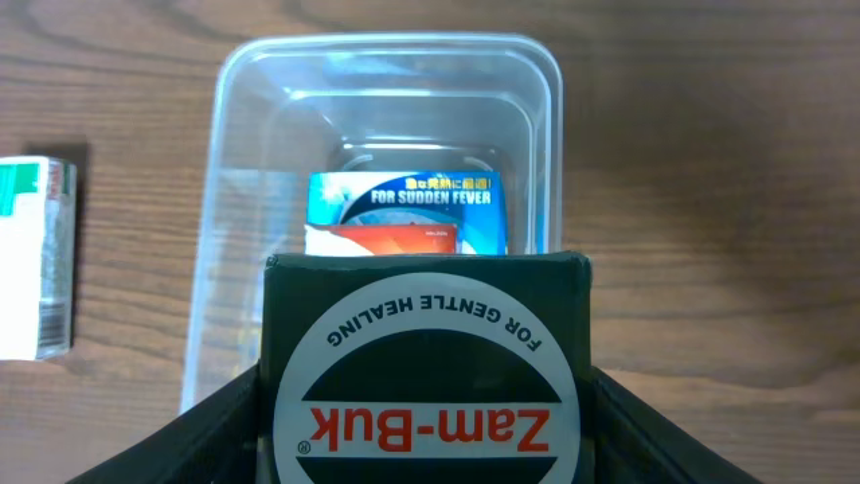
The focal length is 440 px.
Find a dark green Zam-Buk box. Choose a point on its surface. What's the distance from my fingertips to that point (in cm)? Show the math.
Where the fingertips would meet: pixel (425, 400), depth: about 9.5 cm
Dark green Zam-Buk box: pixel (425, 362), depth: about 7.9 cm
Ahead = object depth - fingertip depth = 7.9 - 9.5 = -1.6 cm
Right of the fingertips: about 0.0 cm
Down from the fingertips: about -1.3 cm
Distance = sqrt(ahead^2 + right^2 + down^2) = sqrt((-1.6)^2 + 0.0^2 + (-1.3)^2) = 2.1 cm
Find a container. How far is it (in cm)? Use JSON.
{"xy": [351, 101], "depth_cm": 20.0}
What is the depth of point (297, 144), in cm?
20.7
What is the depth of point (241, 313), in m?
0.184
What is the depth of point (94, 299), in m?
0.277
